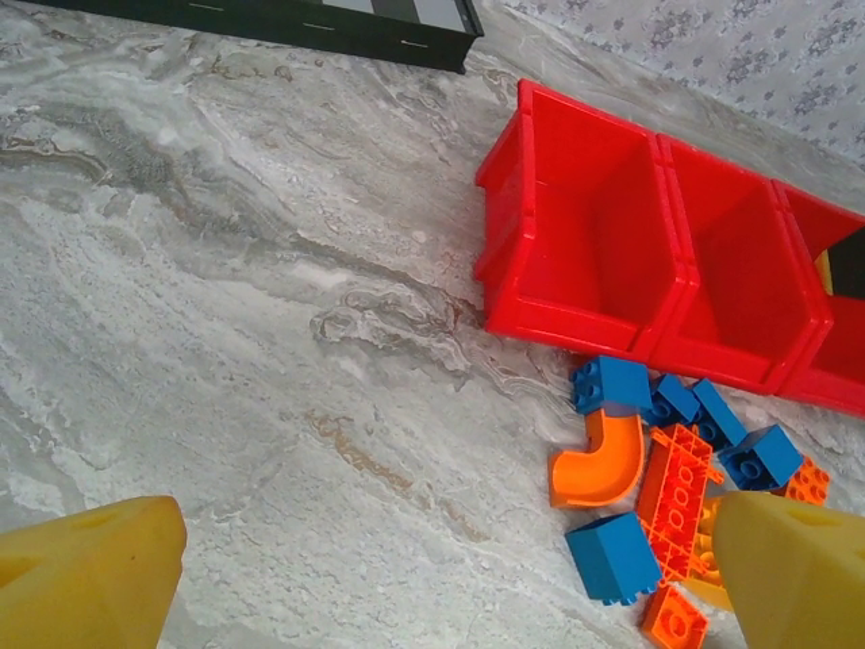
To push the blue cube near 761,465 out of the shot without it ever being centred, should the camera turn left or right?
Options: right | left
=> left
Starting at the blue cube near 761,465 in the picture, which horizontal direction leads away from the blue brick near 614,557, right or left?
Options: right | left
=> right
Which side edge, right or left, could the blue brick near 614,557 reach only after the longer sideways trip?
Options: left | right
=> left
